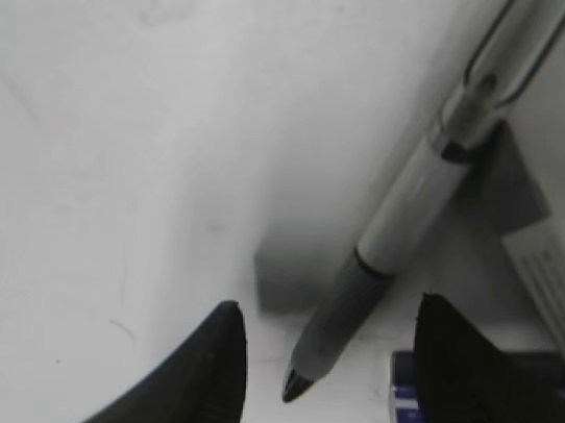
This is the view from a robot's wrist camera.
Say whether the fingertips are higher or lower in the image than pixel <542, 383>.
higher
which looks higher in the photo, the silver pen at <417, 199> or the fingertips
the silver pen at <417, 199>
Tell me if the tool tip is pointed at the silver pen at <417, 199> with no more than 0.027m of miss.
no
